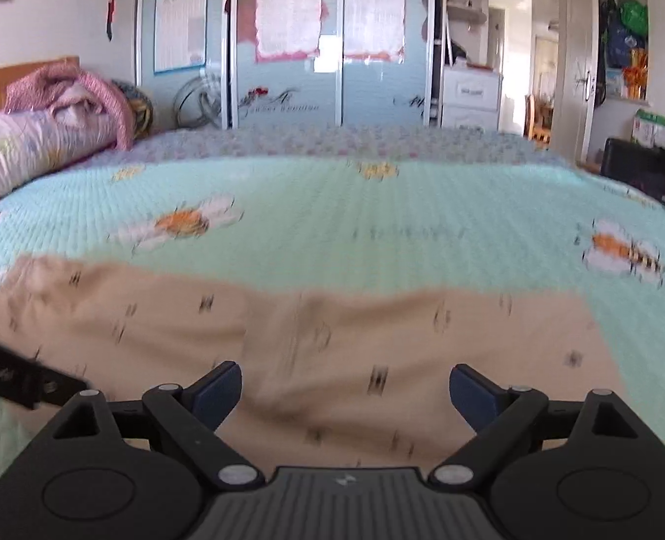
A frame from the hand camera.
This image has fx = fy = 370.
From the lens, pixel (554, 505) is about 4.3 cm away.
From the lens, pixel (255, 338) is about 21.3 cm away.
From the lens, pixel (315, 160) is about 73.6 cm away.
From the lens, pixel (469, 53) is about 207.0 cm away.
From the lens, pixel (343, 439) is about 15.1 cm away.
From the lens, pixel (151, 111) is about 136.2 cm away.
